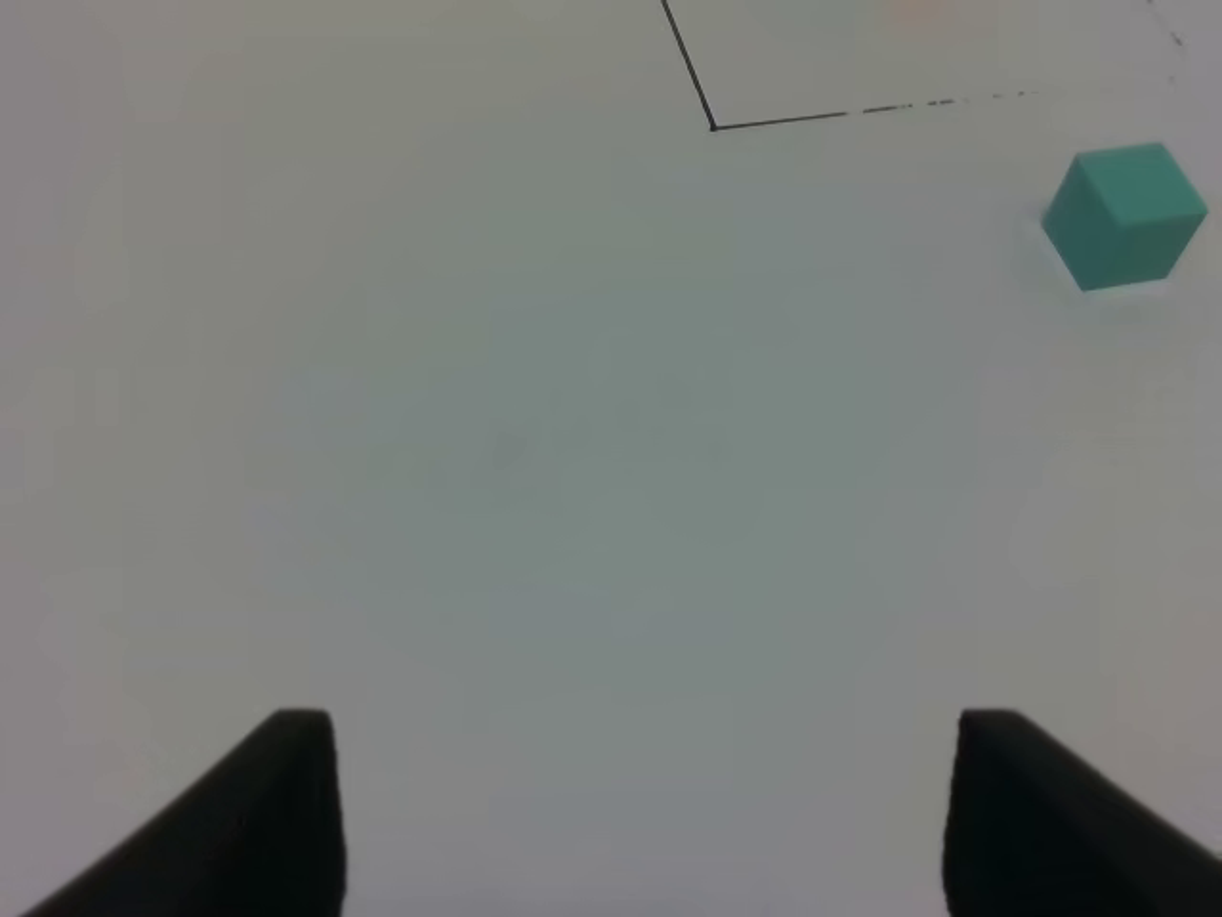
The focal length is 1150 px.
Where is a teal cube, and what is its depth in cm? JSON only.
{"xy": [1125, 214], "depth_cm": 46.2}
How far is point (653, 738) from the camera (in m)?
0.36
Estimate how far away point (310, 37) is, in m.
0.56
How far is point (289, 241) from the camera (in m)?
0.48
